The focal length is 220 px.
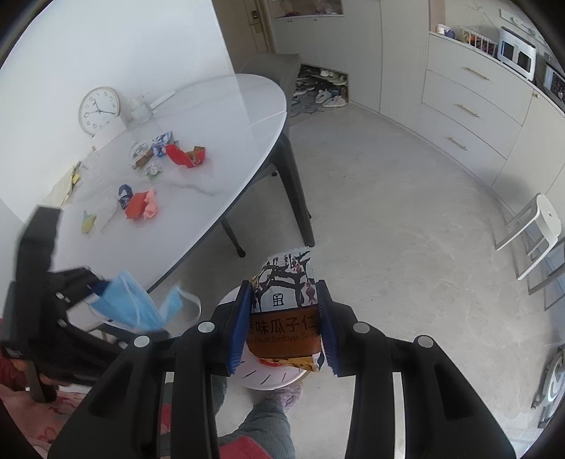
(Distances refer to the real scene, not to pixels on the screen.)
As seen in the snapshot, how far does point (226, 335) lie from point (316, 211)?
117.8 centimetres

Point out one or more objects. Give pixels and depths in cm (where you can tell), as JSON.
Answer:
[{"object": "mask", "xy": [131, 307], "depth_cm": 18.7}, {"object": "sunflower-seed packet", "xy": [283, 318], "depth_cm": 10.3}, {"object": "white stool", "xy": [540, 226]}]

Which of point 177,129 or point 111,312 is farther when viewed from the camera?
point 177,129

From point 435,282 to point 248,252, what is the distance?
3.256 ft

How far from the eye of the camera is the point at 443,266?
900 millimetres

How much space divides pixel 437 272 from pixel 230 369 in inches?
46.08

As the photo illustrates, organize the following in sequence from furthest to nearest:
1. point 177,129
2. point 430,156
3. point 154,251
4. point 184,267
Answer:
point 430,156, point 184,267, point 177,129, point 154,251

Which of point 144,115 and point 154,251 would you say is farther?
point 144,115

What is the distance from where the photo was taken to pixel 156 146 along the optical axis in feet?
1.44

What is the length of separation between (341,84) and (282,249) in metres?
1.81

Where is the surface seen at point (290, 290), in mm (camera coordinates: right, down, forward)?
(4, 30, 110)

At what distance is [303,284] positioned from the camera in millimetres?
111

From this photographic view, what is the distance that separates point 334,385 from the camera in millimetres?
730

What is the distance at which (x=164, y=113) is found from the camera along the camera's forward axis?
701mm

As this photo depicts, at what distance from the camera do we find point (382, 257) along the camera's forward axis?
39.55 inches

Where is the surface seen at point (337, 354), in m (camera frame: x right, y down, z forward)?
(0.020, 0.044, 0.068)

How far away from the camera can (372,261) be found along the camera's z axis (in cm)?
100.2

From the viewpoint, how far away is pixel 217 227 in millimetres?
1262
